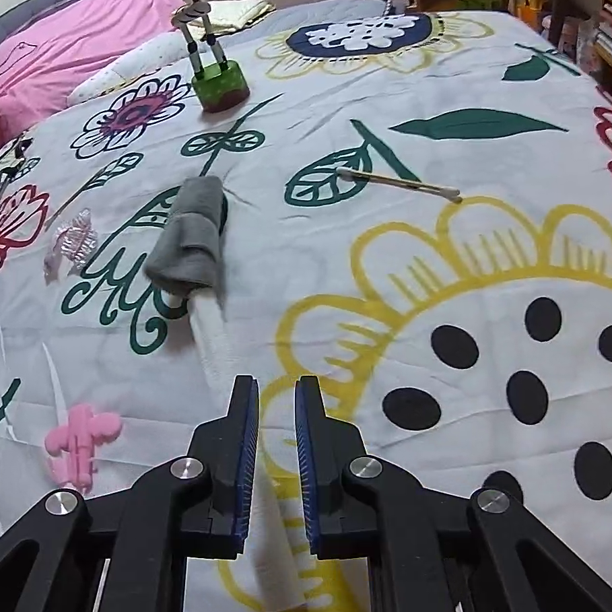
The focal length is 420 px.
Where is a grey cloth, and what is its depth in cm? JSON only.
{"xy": [193, 237], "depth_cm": 19.5}
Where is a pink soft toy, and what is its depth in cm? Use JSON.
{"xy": [82, 442], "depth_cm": 16.1}
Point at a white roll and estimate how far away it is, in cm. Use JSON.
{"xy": [270, 533], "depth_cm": 11.9}
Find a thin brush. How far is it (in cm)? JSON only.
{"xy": [398, 183], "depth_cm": 21.0}
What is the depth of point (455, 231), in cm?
17.9
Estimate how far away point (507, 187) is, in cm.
18.7
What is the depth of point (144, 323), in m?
0.199
